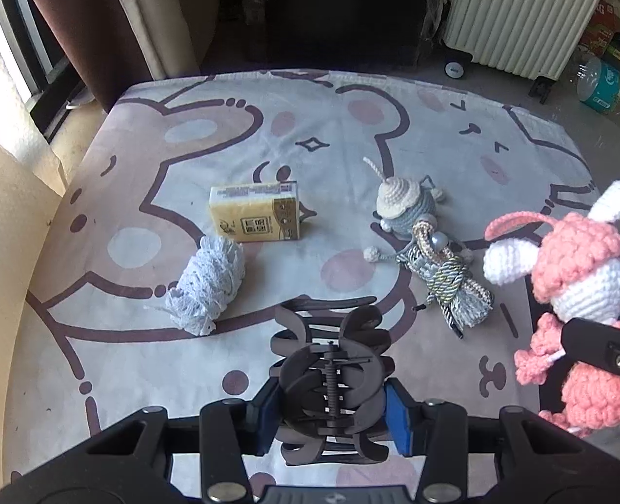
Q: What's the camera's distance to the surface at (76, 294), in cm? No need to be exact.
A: 31 centimeters
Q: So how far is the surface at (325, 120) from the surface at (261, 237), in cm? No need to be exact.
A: 19 centimeters
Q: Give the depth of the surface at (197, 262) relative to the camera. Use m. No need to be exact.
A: 0.28 meters
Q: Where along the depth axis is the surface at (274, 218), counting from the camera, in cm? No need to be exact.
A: 30 centimeters
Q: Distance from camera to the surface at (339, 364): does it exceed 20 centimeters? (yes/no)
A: no
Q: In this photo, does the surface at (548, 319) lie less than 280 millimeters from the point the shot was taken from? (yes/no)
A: yes
